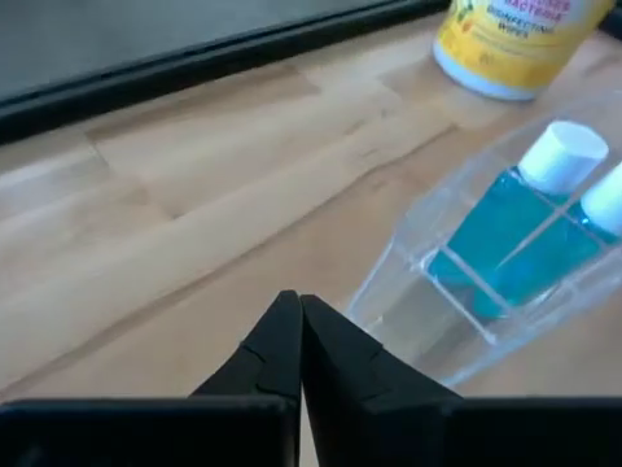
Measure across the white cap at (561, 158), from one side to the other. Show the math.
Physical size: about 2.3 cm
Opposite edges: (538, 139), (584, 177)
Size in the image = sqrt((584 - 538)^2 + (177 - 139)^2) = 60 px
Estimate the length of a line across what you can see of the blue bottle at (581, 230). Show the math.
Physical size: about 2.0 cm
Opposite edges: (568, 211), (598, 255)
Size in the image = sqrt((598 - 568)^2 + (255 - 211)^2) = 53 px
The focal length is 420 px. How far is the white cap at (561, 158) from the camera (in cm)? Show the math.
Depth = focal length * physical size / size in the image = 420 * 2.3 / 60 = 16.1 cm
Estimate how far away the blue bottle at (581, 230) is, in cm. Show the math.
Depth = focal length * physical size / size in the image = 420 * 2.0 / 53 = 15.8 cm
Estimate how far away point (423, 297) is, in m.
0.219
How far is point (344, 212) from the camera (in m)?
0.248
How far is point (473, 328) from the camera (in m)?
0.212
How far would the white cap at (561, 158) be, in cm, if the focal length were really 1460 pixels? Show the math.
Depth = focal length * physical size / size in the image = 1460 * 2.3 / 60 = 56.0 cm
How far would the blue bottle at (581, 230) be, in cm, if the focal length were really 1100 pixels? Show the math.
Depth = focal length * physical size / size in the image = 1100 * 2.0 / 53 = 41.5 cm
